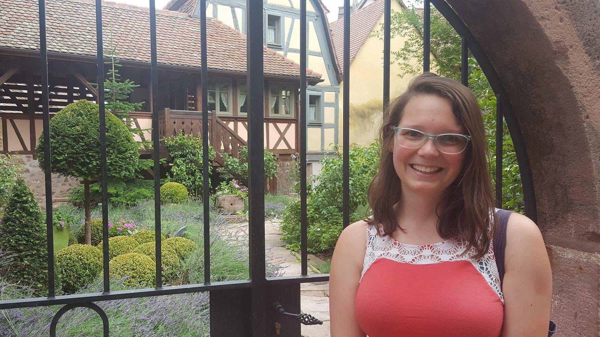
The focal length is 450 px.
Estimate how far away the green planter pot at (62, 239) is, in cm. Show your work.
Edges: (55, 226), (56, 252)
Real size ≈ 33.1 cm
Apparent size = √((56 − 55)² + (252 − 226)²) = 26 px
Distance from the camera = focal length × real size ÷ apparent size = 450 × 33.1 ÷ 26 = 572.9 cm
